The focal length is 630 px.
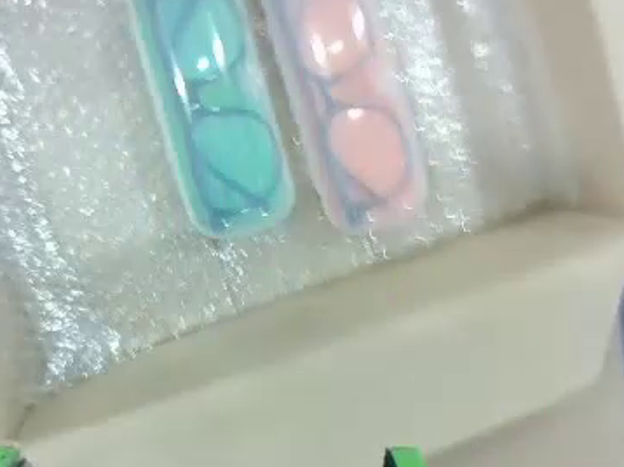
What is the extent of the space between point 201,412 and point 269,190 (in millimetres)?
124

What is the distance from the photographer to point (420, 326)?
0.299 metres

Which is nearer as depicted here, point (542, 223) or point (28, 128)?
point (28, 128)

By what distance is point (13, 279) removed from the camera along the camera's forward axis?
1.048 feet

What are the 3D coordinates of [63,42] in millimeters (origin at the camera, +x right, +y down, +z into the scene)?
(-136, -110, 324)

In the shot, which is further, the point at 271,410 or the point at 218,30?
the point at 218,30

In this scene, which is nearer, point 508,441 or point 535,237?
point 535,237

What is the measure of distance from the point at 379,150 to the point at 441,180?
0.050 meters

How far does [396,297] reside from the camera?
0.321 m

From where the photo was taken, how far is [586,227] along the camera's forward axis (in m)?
0.335

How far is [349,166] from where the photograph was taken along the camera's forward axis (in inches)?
13.88

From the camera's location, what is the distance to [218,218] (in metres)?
0.338

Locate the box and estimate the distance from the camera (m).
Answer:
(387, 342), 0.297 m

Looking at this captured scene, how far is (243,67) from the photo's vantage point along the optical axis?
33.0cm

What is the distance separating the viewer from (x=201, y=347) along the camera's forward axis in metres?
0.328

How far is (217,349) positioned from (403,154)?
0.152 m

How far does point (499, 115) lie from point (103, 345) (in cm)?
27.7

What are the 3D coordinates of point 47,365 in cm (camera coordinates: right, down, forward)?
(-14.7, 7.2, 32.4)
